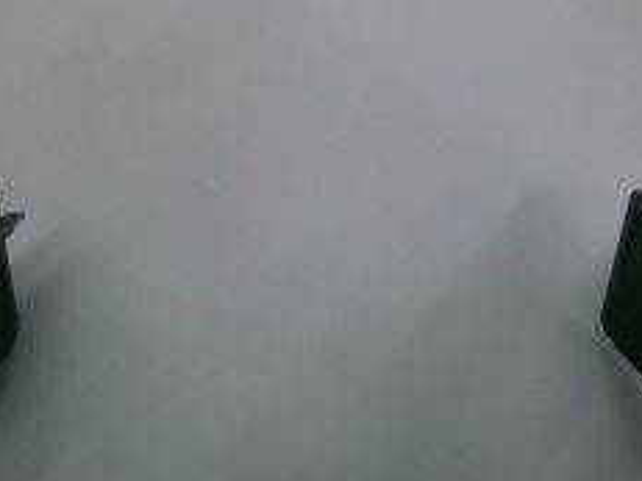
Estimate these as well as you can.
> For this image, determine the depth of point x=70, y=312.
~9.3 centimetres
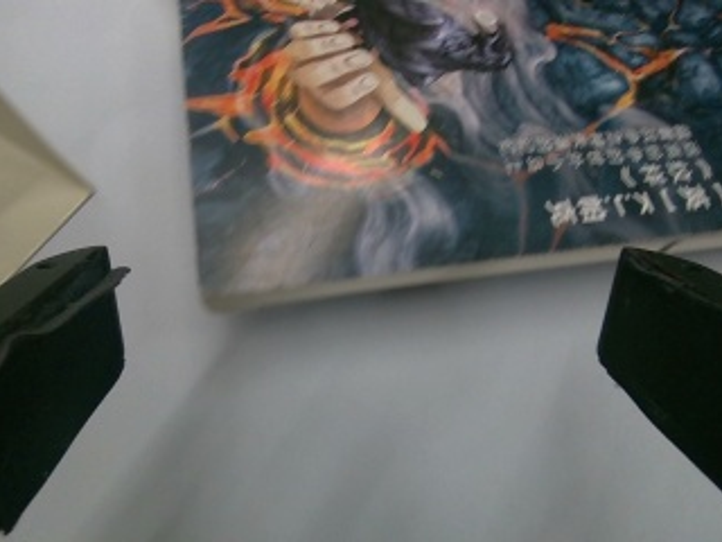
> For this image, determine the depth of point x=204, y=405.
~12.8 centimetres
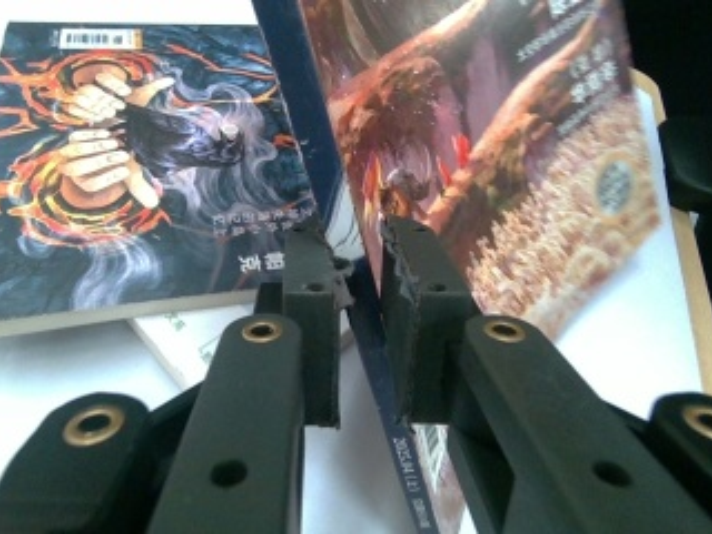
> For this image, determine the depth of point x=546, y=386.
~6.4 centimetres
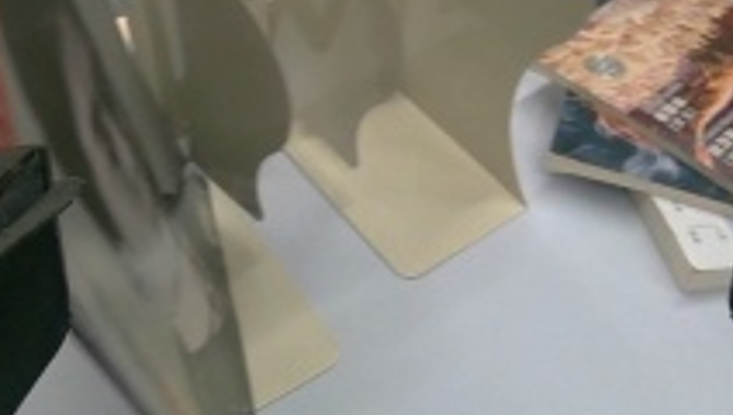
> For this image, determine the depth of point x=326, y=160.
~42.3 centimetres
